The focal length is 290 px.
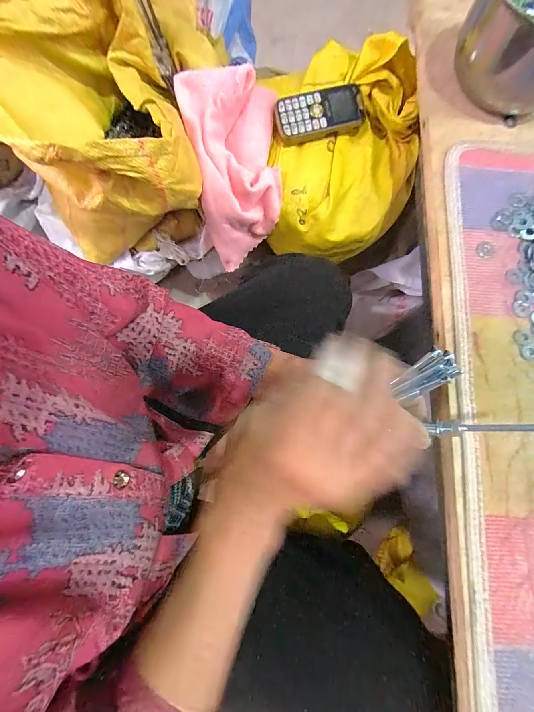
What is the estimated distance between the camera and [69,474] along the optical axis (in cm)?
20.6

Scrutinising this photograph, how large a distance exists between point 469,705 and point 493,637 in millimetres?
58

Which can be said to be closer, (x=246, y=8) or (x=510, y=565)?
(x=510, y=565)

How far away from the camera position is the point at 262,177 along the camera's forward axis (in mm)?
420

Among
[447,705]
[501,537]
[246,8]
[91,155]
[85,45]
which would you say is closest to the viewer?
[91,155]

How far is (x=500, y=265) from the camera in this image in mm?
329

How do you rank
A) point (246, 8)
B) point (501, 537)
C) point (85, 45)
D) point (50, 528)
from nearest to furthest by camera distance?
point (50, 528) < point (501, 537) < point (85, 45) < point (246, 8)

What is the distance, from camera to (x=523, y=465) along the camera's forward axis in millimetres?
289

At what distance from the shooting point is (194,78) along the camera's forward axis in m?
0.383

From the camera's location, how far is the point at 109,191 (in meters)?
0.305

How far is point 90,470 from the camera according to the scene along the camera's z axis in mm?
218

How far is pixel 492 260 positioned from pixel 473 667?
39.5 cm

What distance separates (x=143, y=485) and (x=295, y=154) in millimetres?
471

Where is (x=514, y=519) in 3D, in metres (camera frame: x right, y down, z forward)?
(0.237, 0.157, 0.280)

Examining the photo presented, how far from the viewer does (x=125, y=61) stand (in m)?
0.366

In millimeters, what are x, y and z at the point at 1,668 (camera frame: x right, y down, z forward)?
(-118, 138, 129)

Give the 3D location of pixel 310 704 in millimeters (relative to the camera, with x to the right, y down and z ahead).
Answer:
(49, 392, 328)

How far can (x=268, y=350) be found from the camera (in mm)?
299

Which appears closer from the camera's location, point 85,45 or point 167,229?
point 85,45

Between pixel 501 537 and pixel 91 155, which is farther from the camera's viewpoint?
pixel 501 537

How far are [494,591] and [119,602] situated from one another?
0.323m

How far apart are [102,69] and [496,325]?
576 millimetres

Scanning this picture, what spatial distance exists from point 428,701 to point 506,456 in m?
0.291
